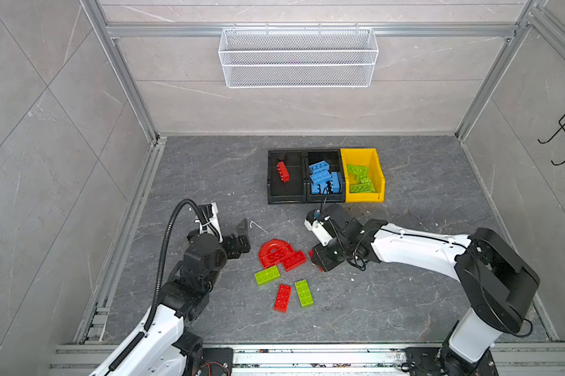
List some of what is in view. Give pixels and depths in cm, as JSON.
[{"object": "green lego", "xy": [358, 172], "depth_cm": 109.4}, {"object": "yellow plastic bin", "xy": [364, 174], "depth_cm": 110.6}, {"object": "red lego", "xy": [283, 297], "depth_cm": 83.5}, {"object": "green lego", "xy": [363, 185], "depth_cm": 105.5}, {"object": "green lego", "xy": [268, 275], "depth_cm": 87.4}, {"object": "white wire mesh basket", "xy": [243, 63], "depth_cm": 95.6}]
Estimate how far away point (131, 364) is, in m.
0.478
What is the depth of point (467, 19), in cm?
92.8
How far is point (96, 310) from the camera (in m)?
0.856
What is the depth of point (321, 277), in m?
0.890
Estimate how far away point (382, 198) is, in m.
1.011
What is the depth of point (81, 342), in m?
0.821
